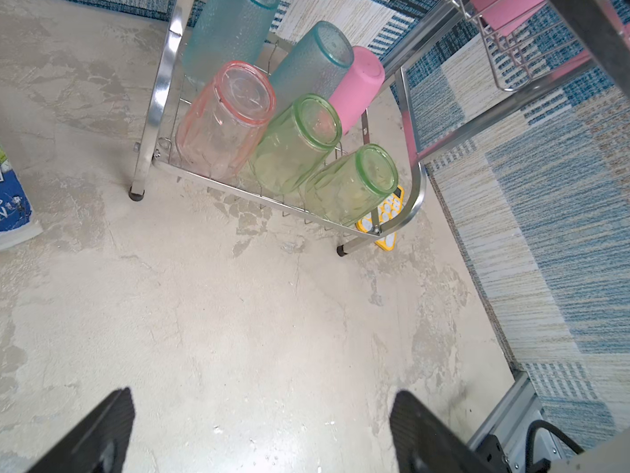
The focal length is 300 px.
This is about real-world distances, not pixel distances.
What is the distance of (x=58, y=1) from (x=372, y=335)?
60.1 cm

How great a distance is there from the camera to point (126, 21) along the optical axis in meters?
0.372

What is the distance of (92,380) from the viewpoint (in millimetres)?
240

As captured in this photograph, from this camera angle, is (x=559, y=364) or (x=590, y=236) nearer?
(x=590, y=236)

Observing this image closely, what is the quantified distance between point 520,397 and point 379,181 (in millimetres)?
594

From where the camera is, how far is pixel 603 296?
63.5cm

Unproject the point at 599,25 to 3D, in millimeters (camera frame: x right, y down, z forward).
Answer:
(146, -104, 188)

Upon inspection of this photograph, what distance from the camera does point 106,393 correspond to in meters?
0.245

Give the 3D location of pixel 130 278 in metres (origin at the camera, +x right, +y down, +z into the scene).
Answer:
(-0.192, 0.041, 0.285)

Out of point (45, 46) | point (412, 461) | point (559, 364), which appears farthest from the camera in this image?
point (559, 364)

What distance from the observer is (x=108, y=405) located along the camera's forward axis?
7.5 cm

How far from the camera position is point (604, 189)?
608 millimetres

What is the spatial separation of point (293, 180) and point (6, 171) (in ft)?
0.916

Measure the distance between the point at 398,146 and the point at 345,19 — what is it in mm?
268

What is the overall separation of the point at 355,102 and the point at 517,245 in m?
0.494

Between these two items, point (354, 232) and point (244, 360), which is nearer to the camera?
point (244, 360)

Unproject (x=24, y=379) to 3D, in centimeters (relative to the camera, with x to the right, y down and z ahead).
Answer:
(-24.0, 11.1, 21.1)

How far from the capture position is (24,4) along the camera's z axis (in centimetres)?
29.3

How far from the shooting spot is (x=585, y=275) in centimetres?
64.7

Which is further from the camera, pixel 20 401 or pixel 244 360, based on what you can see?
pixel 244 360

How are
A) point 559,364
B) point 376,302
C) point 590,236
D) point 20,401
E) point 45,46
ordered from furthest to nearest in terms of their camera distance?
point 559,364, point 590,236, point 376,302, point 45,46, point 20,401

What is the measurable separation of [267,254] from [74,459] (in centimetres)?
34.5

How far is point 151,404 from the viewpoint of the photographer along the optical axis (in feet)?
0.871
